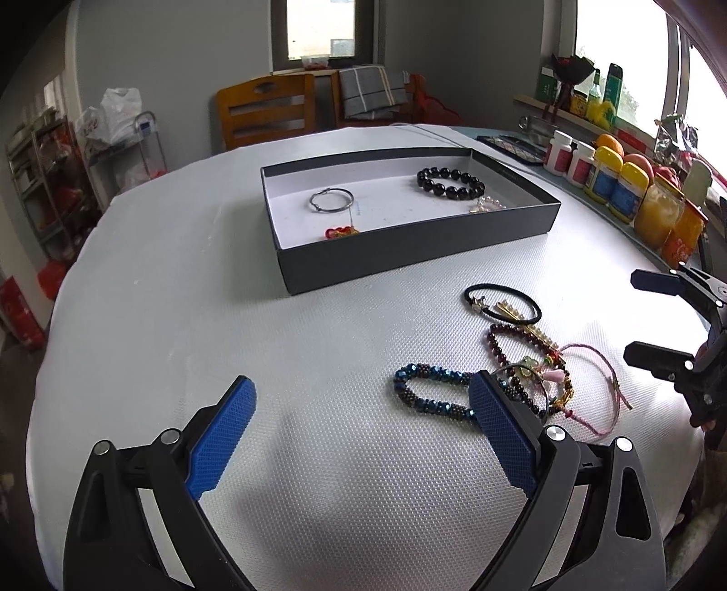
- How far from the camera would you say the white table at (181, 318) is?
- 179mm
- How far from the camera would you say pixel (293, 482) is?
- 112mm
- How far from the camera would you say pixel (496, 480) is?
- 110mm
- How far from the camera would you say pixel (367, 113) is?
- 1002mm
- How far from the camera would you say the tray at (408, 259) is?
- 214mm
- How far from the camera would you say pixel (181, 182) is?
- 367mm
